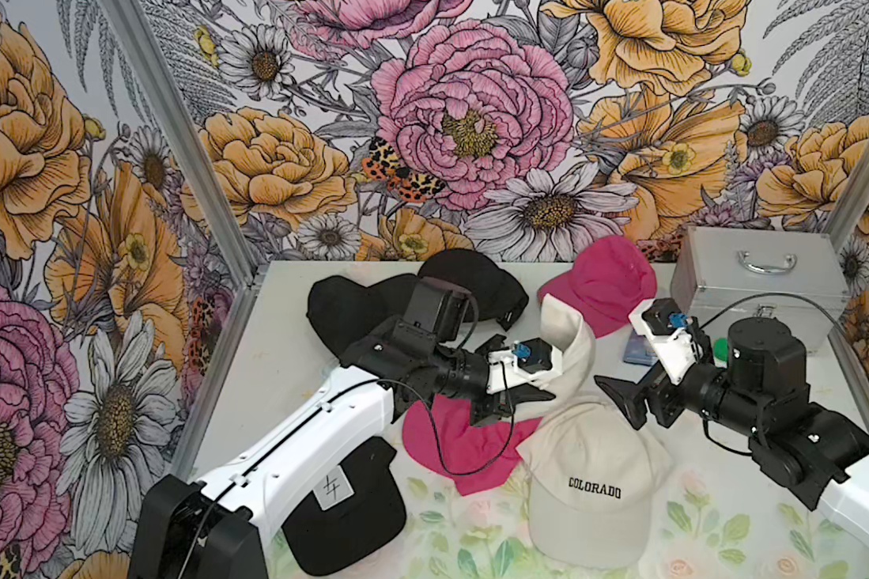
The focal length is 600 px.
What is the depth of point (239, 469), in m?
0.472
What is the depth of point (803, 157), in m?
1.083
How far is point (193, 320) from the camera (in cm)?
108.6
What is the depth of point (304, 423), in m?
0.518
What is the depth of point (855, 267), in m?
1.162
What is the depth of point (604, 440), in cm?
87.4
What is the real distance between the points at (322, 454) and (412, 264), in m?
0.796
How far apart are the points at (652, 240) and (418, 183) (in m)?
0.489
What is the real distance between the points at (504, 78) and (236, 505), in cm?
76.7
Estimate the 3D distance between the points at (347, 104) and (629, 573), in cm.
85.5
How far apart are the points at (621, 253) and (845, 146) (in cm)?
43.2
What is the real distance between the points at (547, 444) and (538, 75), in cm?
58.6
